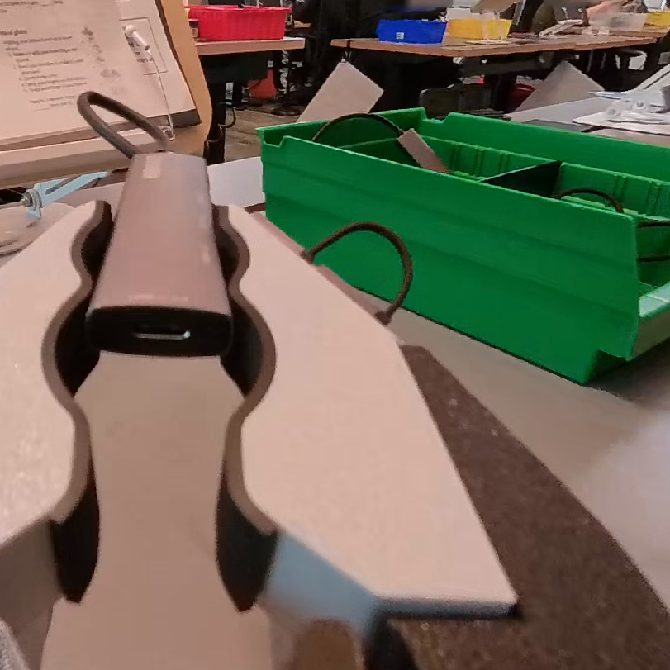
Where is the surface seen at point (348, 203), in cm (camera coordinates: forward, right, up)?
(48.8, 0.1, 9.8)

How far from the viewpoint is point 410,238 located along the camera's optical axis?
0.464 metres

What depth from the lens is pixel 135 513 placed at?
0.902ft

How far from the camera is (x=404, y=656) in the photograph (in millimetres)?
67

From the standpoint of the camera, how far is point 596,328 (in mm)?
408

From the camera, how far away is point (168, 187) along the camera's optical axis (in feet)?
0.428

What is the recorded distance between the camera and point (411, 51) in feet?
10.736

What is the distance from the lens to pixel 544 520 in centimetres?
8.2

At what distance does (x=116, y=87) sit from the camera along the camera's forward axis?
458 mm

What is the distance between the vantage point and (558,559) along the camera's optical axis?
0.078 meters
